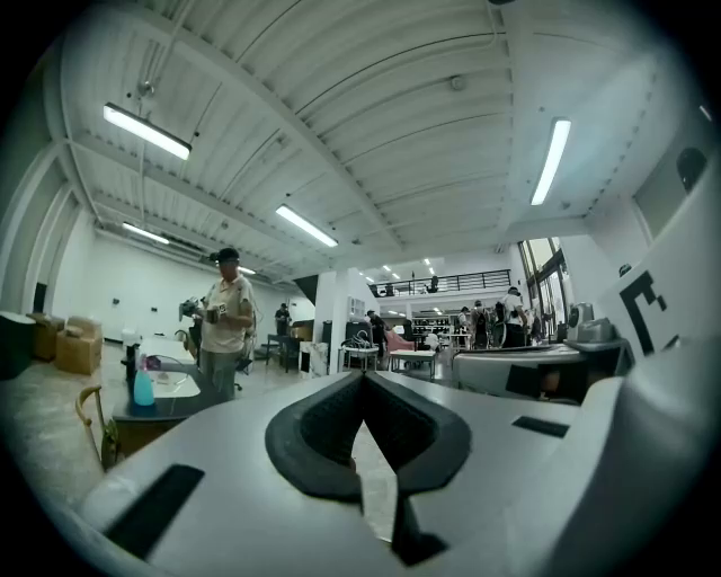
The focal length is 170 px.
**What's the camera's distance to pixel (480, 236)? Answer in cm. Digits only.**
274.9

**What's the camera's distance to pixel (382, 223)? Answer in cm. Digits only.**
251.3

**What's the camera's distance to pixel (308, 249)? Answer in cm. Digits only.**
361.2

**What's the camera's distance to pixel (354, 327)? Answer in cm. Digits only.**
370.1

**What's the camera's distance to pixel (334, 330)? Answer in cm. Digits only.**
369.7

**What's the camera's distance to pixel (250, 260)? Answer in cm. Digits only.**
394.3

